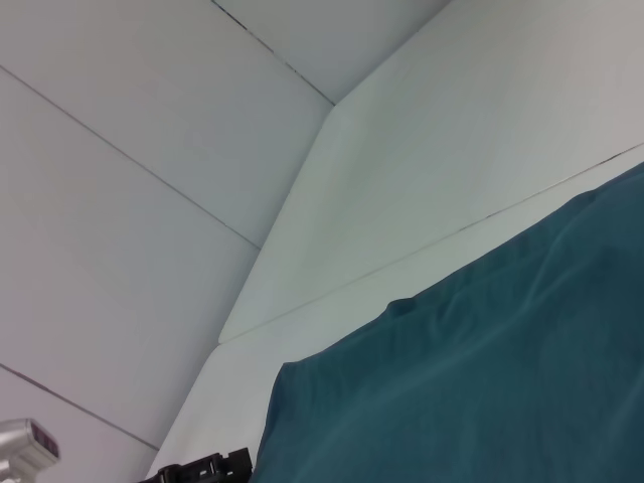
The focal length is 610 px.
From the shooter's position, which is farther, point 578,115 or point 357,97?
point 357,97

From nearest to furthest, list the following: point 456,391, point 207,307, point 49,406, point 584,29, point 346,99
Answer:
1. point 456,391
2. point 584,29
3. point 49,406
4. point 207,307
5. point 346,99

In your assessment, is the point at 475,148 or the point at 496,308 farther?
the point at 475,148

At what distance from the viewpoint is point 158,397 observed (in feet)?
3.072

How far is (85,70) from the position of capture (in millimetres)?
997

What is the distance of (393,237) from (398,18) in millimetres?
552

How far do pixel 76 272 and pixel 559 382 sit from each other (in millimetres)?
766

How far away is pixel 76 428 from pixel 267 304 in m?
0.316

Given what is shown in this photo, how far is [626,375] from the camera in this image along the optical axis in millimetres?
319

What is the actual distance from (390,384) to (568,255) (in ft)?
0.567

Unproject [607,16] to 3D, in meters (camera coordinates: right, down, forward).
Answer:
(0.254, -0.207, 0.559)

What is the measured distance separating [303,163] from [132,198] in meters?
0.348

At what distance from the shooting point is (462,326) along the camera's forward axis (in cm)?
46.0

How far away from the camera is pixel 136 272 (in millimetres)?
972

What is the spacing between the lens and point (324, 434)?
52.8 cm

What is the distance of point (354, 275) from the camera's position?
2.237 ft

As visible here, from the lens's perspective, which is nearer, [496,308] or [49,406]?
[496,308]

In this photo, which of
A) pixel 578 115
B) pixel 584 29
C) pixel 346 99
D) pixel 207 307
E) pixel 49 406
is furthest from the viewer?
pixel 346 99

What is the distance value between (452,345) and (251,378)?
0.369 metres

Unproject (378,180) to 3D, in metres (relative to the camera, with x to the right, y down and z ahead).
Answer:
(0.067, -0.084, 0.801)

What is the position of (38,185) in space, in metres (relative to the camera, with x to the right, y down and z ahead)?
(-0.435, -0.088, 0.925)

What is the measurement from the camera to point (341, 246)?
77.3 cm

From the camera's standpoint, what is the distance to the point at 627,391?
0.313m
